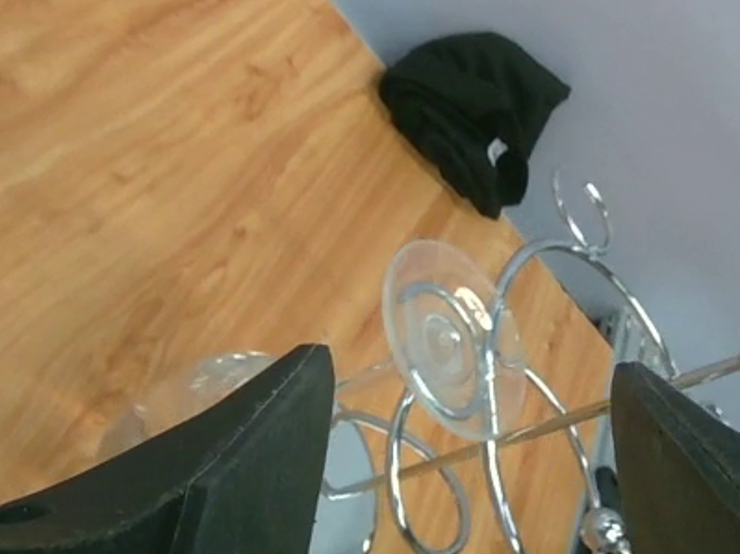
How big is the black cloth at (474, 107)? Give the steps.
True span ≈ 13.9 cm
Endpoints: (408, 52), (529, 153)
Apparent span = √((529 - 408)² + (153 - 52)²) = 158 px
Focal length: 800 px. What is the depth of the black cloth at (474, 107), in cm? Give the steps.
Distance = focal length × true span / apparent span = 800 × 13.9 / 158 = 70.4 cm
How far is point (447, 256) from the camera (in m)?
0.274
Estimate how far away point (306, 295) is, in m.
0.547
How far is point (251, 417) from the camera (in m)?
0.102
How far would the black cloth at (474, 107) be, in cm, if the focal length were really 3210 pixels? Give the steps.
Distance = focal length × true span / apparent span = 3210 × 13.9 / 158 = 282.4 cm
